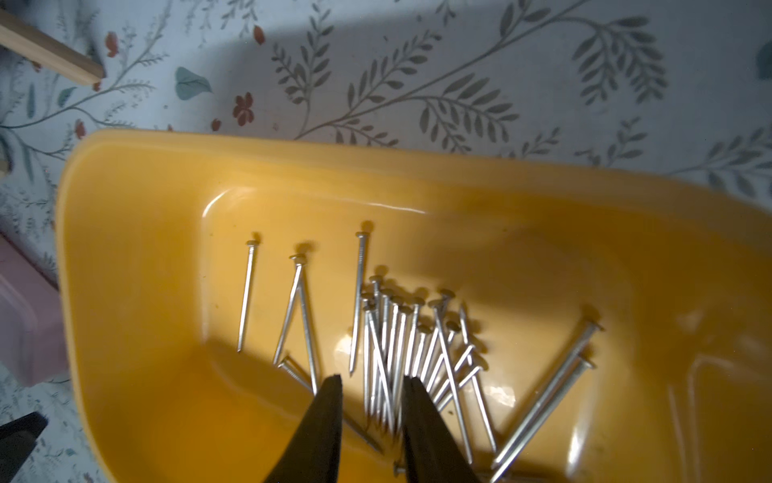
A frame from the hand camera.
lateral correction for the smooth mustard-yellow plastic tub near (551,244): Right.
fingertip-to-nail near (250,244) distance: 105 mm.
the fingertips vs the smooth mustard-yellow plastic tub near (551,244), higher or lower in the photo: Lower.
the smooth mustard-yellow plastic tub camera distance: 104 mm.
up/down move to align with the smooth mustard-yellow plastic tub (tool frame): Up: 39 mm.
